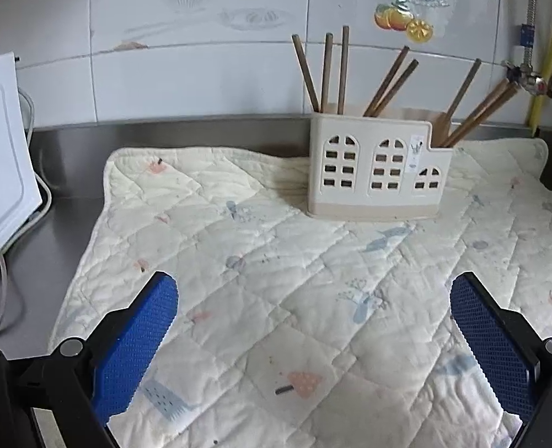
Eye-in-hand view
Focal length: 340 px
The depth gap between the quilted mat at (338, 318) and the farther cream utensil holder at (380, 170) is 4.2in.
Of the spot at (286, 228) and the spot at (325, 284), the camera is closer to the spot at (325, 284).
From the viewpoint of this photo, the spot at (142, 43) is 16.3in away.
From where the picture was taken, the spot at (153, 235) is about 16.2in away.
The spot at (446, 250) has a depth from the camera of 15.0in.
The distance separating the spot at (446, 250) and the quilted mat at (338, 318) is roughly 7.0in.
